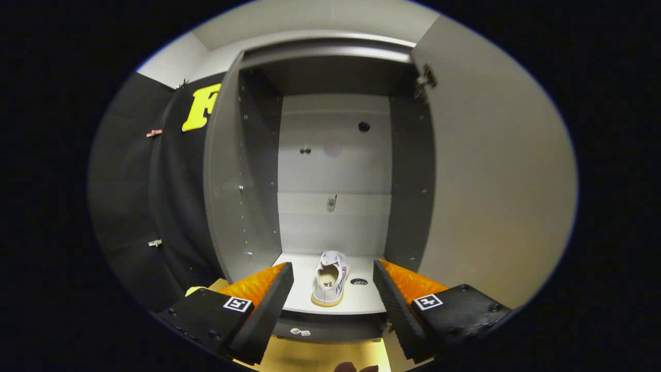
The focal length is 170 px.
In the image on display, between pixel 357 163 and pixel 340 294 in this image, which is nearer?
pixel 340 294

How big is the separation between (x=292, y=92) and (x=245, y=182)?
35.5 centimetres

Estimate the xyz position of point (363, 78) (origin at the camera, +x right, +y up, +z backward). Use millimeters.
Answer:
(76, 341, -342)

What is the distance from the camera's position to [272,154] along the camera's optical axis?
1.450 ft

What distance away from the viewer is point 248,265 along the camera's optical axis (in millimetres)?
295

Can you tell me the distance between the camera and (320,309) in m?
0.25

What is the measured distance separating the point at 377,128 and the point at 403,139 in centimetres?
12.3

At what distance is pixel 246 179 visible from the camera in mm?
309

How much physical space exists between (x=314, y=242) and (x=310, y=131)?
393 mm

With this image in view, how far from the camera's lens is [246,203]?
0.31m

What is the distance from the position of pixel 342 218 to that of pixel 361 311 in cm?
31.1

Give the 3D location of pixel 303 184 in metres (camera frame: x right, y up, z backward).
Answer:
(-0.091, 0.027, -0.495)

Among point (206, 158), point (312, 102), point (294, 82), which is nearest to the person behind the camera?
point (206, 158)

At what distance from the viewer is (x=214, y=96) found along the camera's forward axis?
1.710 feet

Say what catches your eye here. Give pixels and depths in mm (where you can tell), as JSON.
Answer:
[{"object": "bottom shelf", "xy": [302, 294], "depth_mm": 303}, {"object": "metal hinge", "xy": [426, 77]}, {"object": "shoe cabinet", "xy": [243, 170], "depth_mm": 296}, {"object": "yellowish floor", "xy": [320, 356]}]

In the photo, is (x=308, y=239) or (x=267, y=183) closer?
(x=267, y=183)

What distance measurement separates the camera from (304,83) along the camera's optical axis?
1.210ft

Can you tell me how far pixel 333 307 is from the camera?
0.26 meters
